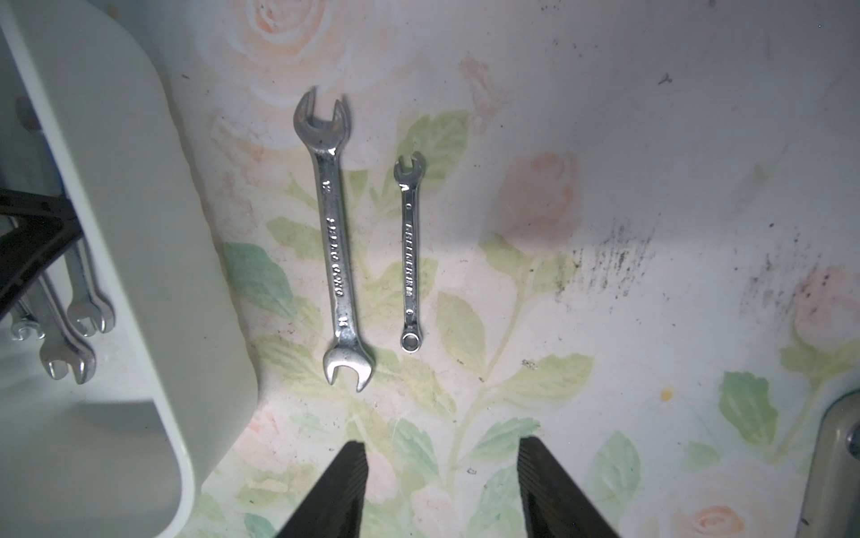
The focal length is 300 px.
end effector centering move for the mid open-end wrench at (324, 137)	left 0.056 metres, up 0.078 metres
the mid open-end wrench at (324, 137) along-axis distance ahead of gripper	0.103 metres
